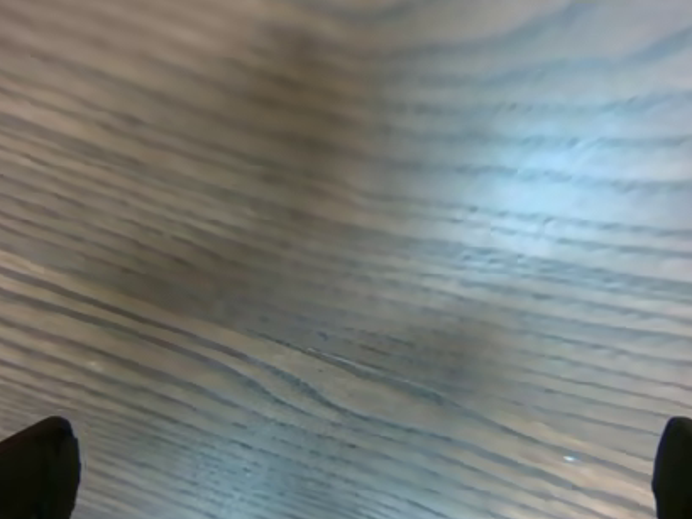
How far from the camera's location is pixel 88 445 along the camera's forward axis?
175 millimetres

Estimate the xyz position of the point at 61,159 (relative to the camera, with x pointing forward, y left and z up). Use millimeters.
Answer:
(165, 85, 30)

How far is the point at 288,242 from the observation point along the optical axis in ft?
0.534

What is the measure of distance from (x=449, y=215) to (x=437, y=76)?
0.039 meters

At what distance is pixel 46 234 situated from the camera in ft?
0.550

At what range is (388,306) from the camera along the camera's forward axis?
0.163 m

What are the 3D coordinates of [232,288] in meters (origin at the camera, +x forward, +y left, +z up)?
(0.166, 0.034, -0.009)

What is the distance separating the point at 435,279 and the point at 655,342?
0.220 feet

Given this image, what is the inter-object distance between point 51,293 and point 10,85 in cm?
6.3

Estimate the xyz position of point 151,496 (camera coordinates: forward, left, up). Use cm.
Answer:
(17.6, 6.2, -7.6)

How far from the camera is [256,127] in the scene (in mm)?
159

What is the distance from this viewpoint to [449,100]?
0.507 ft

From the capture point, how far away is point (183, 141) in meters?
0.161

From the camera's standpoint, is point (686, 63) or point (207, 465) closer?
point (686, 63)

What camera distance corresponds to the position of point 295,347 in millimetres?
167

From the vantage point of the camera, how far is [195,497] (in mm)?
175

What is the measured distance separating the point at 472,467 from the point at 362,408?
0.038 metres

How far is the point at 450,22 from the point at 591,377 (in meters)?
0.111
